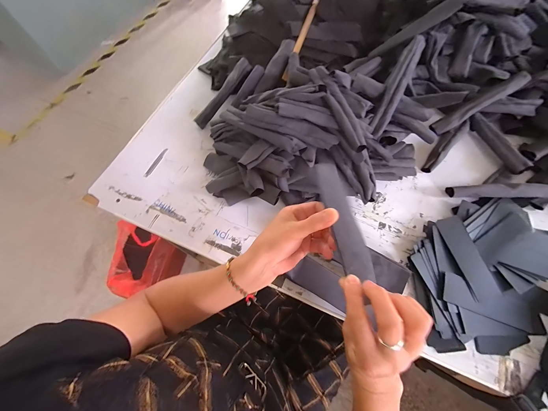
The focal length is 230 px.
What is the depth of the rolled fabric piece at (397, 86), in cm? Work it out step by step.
Endpoints: (423, 35), (372, 133)
True size ≈ 21.6 cm
Size in pixels = √((423 - 372)² + (133 - 35)²) = 110 px
Distance = focal length · true size / size in pixels = 230 · 21.6 / 110 = 45.2 cm
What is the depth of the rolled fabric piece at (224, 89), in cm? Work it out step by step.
Endpoints: (248, 60), (196, 124)
True size ≈ 19.1 cm
Size in pixels = √((248 - 196)² + (124 - 60)²) = 82 px
Distance = focal length · true size / size in pixels = 230 · 19.1 / 82 = 53.6 cm
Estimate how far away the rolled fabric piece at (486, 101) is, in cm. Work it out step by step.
Endpoints: (433, 130), (530, 74)
True size ≈ 25.0 cm
Size in pixels = √((530 - 433)² + (130 - 74)²) = 112 px
Distance = focal length · true size / size in pixels = 230 · 25.0 / 112 = 51.3 cm
